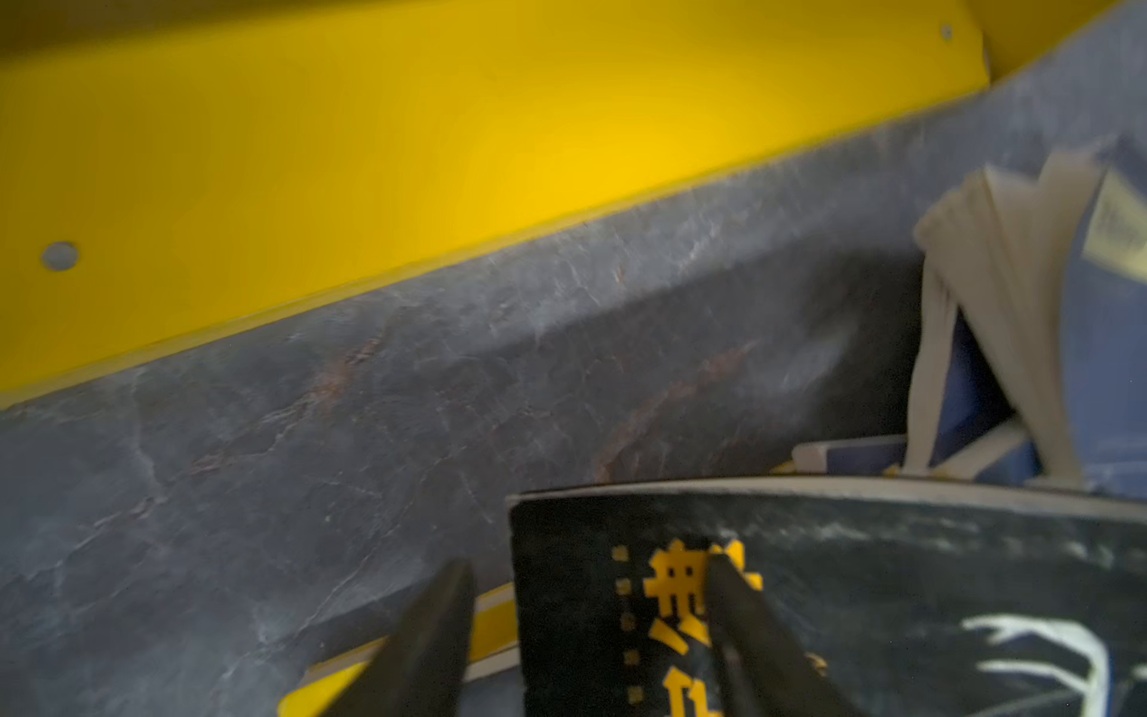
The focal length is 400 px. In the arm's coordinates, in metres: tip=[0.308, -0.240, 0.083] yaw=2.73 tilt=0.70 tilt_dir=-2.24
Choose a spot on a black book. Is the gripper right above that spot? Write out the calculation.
Black book: pixel (870, 590)
Going straight down, the gripper lands at: (575, 583)
Gap right in the picture: about 0.064 m
Gap up in the picture: about 0.000 m
Picture right, in the arm's axes = (cos(yaw), sin(yaw)) = (cos(2.73), sin(2.73)) = (-0.916, 0.400)
Picture up, in the arm's axes = (-sin(yaw), cos(yaw)) = (-0.400, -0.916)
Move = gap right * picture right + gap up * picture up = 0.064 * (-0.916, 0.400) + 0.000 * (-0.400, -0.916) = (-0.059, 0.026) m
New position = tip + move = (0.308, -0.240) + (-0.059, 0.026) = (0.249, -0.214) m
Length of the move = sqrt((-0.059)^2 + 0.026^2) = 0.064 m
Lined up (within 0.02 m)? 0.064 >= 0.02, so no
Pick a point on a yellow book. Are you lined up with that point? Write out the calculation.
Yellow book: pixel (496, 614)
Going straight down, the gripper lands at: (575, 583)
Gap right in the picture: about -0.016 m
Gap up in the picture: about -0.022 m
Picture right, in the arm's axes = (cos(yaw), sin(yaw)) = (cos(2.73), sin(2.73)) = (-0.916, 0.400)
Picture up, in the arm's axes = (-sin(yaw), cos(yaw)) = (-0.400, -0.916)
Move = gap right * picture right + gap up * picture up = -0.016 * (-0.916, 0.400) + (-0.022) * (-0.400, -0.916) = (0.023, 0.014) m
New position = tip + move = (0.308, -0.240) + (0.023, 0.014) = (0.331, -0.226) m
Length of the move = sqrt(0.023^2 + 0.014^2) = 0.027 m
Lined up (within 0.02 m)? 0.027 >= 0.02, so no
